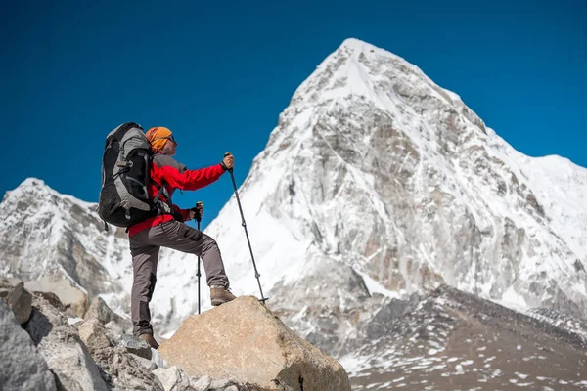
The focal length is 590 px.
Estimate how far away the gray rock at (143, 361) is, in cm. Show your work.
Edges: (128, 353), (156, 368)
Actual size ≈ 30.3 cm
Size in the image = √((156 - 128)² + (368 - 353)²) = 32 px
Depth = focal length × actual size / size in the image = 590 × 30.3 / 32 = 558.7 cm
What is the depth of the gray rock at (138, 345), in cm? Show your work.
Edges: (120, 338), (152, 352)
Actual size ≈ 34.0 cm
Size in the image = √((152 - 120)² + (352 - 338)²) = 35 px
Depth = focal length × actual size / size in the image = 590 × 34.0 / 35 = 573.1 cm
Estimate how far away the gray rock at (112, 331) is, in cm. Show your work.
Edges: (108, 322), (120, 338)
Actual size ≈ 20.7 cm
Size in the image = √((120 - 108)² + (338 - 322)²) = 20 px
Depth = focal length × actual size / size in the image = 590 × 20.7 / 20 = 610.6 cm
